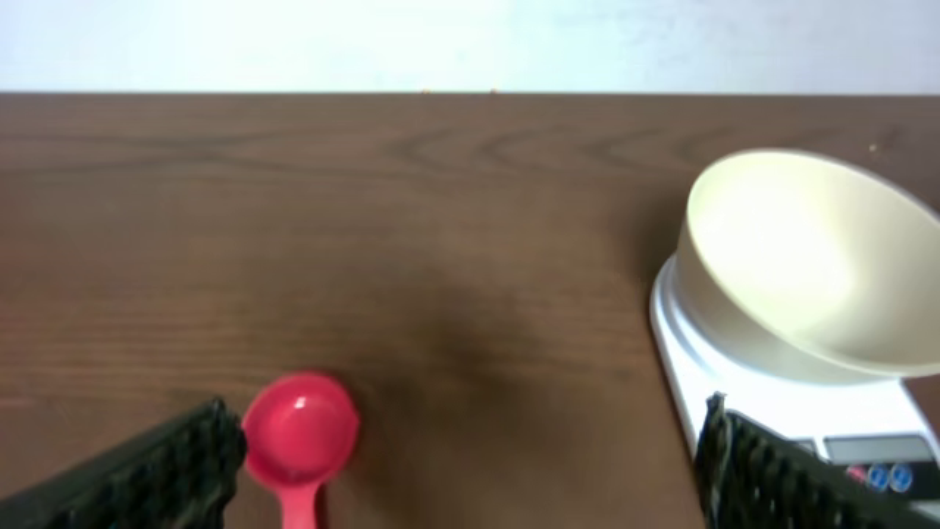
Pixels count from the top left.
Looking at this frame, how far are the fingertips from the scale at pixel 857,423 in cm? 32.2 cm
Relative to the hand, does the scoop at pixel 301,418 fall on the left or right? Left
The scoop at pixel 301,418: still ahead of the fingertips after they advance 8 cm in the direction they face? (yes/no) Yes
